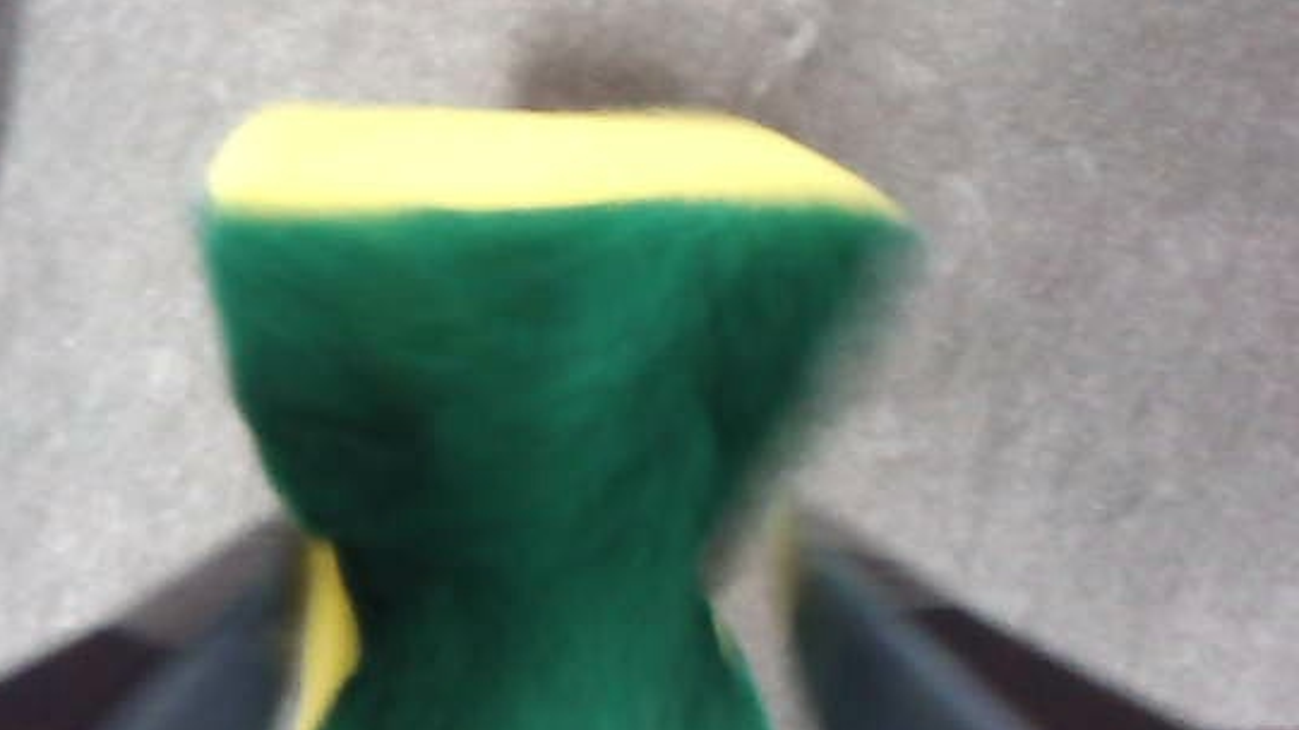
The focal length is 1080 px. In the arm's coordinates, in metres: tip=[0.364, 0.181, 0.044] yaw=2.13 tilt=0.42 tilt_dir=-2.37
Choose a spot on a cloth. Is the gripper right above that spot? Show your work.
Cloth: at (531, 510)
Spot straight below the gripper: (549, 523)
Error right in the image ≈ -0.001 m
Error up in the image ≈ 0.003 m
Image right, in the arm's axes = (cos(yaw), sin(yaw)) = (cos(2.13), sin(2.13)) = (-0.531, 0.848)
Image up, in the arm's axes = (-sin(yaw), cos(yaw)) = (-0.848, -0.531)
Move = error right × image right + error up × image up = -0.001 × (-0.531, 0.848) + 0.003 × (-0.848, -0.531) = (-0.002, -0.002) m
New position = tip + move = (0.364, 0.181) + (-0.002, -0.002) = (0.362, 0.179) m
Distance to move = √((-0.002)² + (-0.002)²) = 0.003 m
Lined up (within 0.02 m)? 0.003 < 0.02, so yes
